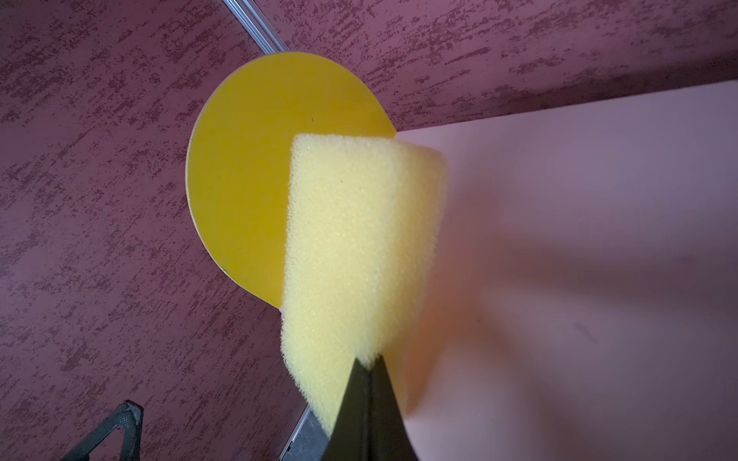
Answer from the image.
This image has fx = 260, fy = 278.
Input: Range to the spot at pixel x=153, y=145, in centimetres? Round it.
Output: Depth: 44 cm.
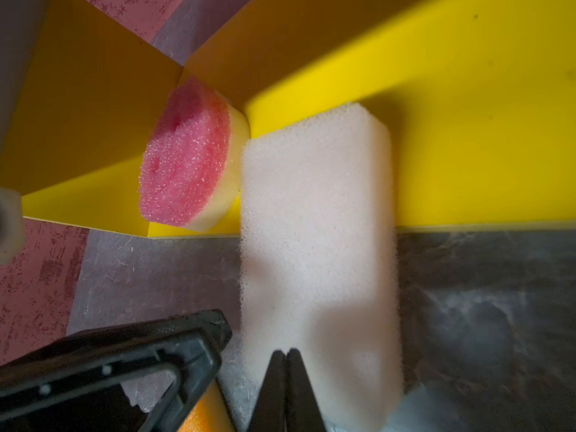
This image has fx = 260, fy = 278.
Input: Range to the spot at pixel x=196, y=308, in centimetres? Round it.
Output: Depth: 22 cm.
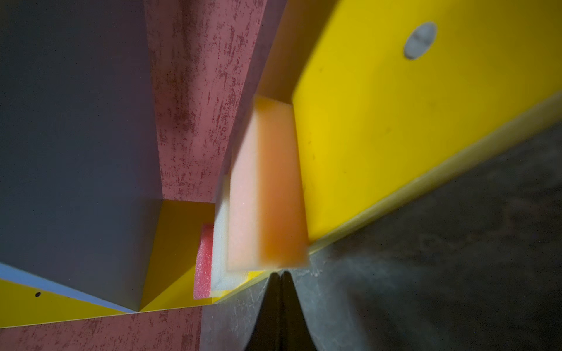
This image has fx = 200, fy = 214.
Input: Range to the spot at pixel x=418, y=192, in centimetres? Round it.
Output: Depth: 7 cm.
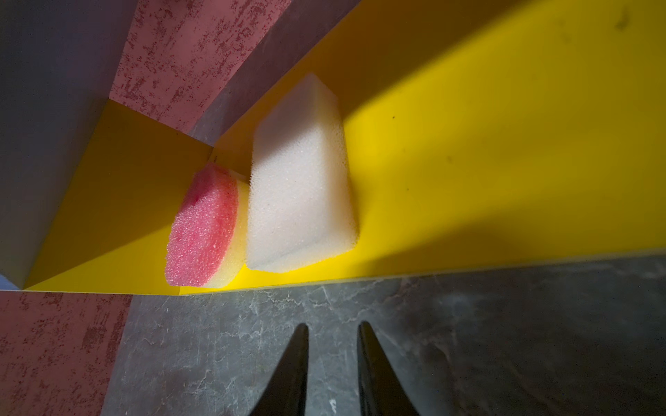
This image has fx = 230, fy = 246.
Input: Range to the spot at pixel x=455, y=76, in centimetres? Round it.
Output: Depth: 11 cm.
